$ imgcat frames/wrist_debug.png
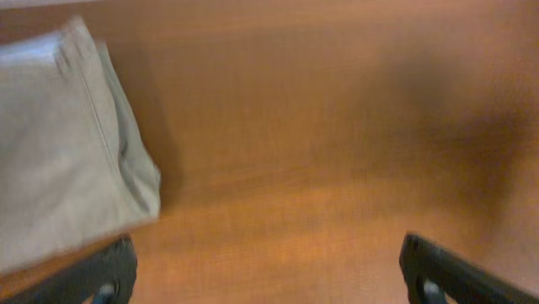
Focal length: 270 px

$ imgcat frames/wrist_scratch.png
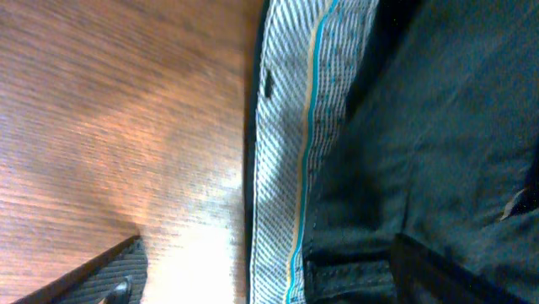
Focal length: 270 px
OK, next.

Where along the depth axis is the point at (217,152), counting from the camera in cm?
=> 9.7
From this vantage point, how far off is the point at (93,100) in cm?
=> 7.9
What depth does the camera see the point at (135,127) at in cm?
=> 8.5
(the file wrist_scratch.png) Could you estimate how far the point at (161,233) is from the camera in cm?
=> 10.0
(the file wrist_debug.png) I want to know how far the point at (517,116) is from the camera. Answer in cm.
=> 36.6
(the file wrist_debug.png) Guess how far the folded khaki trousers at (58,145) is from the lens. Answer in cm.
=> 27.0
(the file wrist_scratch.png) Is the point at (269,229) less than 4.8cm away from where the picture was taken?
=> no
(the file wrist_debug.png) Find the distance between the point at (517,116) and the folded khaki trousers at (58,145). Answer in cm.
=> 55.5
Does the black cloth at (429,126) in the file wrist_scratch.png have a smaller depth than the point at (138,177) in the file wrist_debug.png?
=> yes
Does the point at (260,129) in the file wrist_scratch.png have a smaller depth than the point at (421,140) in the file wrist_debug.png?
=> yes
